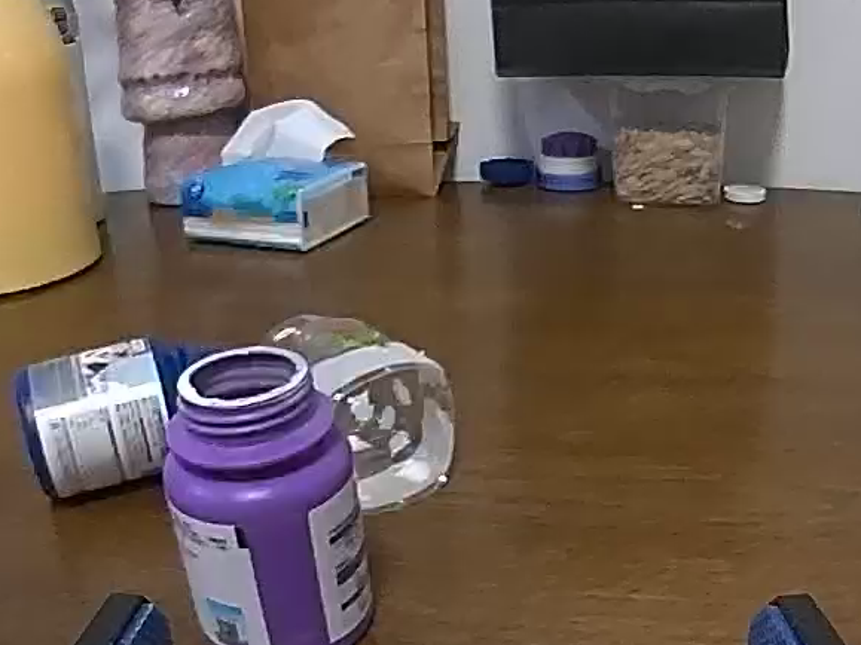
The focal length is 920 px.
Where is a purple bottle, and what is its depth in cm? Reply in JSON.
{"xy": [266, 513], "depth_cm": 26.4}
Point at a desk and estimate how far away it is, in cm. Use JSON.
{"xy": [769, 480], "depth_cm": 37.9}
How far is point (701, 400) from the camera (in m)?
0.452
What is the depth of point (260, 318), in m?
0.594
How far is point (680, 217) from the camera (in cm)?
75.4
